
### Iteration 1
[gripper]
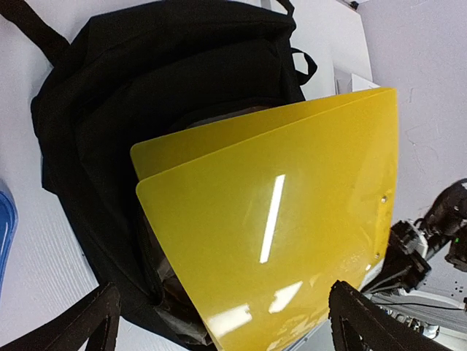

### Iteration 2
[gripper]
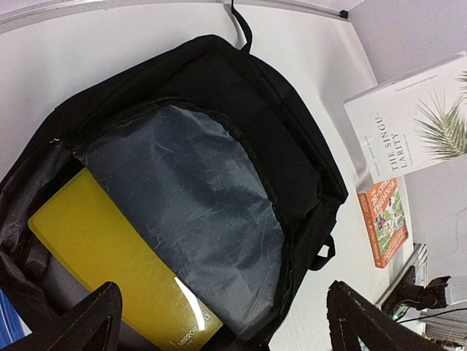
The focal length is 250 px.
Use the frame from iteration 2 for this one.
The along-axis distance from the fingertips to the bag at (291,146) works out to 216 millimeters.

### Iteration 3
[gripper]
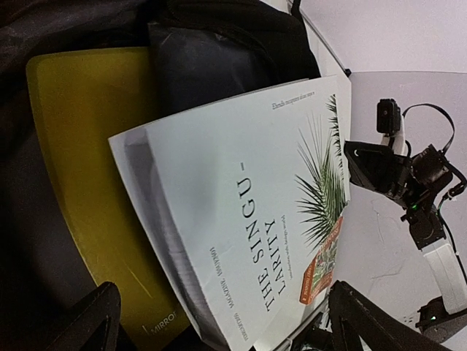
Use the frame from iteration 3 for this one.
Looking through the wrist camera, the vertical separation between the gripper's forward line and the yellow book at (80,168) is 39 millimeters up.
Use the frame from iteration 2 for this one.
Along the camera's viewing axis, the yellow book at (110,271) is 215 millimeters out.
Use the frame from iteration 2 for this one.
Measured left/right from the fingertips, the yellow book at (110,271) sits 117 millimeters left.
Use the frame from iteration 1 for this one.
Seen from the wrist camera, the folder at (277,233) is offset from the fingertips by 36 millimeters right.
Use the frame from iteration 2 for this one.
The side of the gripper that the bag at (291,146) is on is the right.
